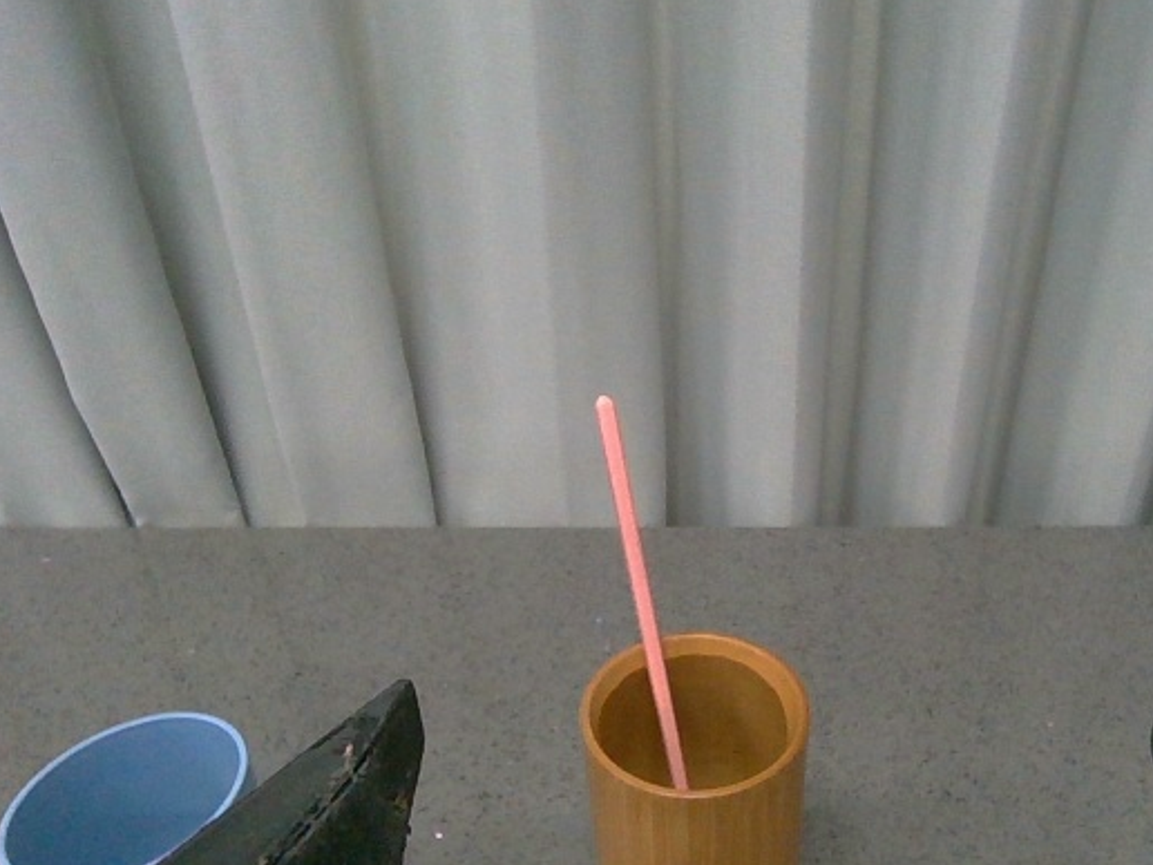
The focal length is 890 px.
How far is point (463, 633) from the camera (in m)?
0.550
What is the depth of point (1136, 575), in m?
0.601
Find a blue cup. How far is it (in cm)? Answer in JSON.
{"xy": [110, 812], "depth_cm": 34.4}
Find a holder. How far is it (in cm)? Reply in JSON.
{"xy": [698, 834], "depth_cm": 28.7}
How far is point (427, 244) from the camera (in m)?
0.577
